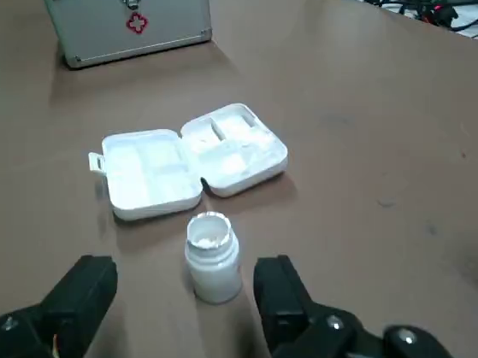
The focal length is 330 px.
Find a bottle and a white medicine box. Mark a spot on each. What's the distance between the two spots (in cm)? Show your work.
Bottle: pixel (213, 242), depth ≈ 19.6 cm
White medicine box: pixel (154, 169), depth ≈ 29.9 cm
Difference in the image plane ≈ 6.5 cm
Depth difference = 29.9 − 19.6 = 10.3 cm
Total distance = √(difference in the image plane² + depth difference²) = √(6.5² + 10.3²) = 12.2 cm
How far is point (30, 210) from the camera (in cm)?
29.5
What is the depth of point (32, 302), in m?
0.22
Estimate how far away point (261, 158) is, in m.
0.28
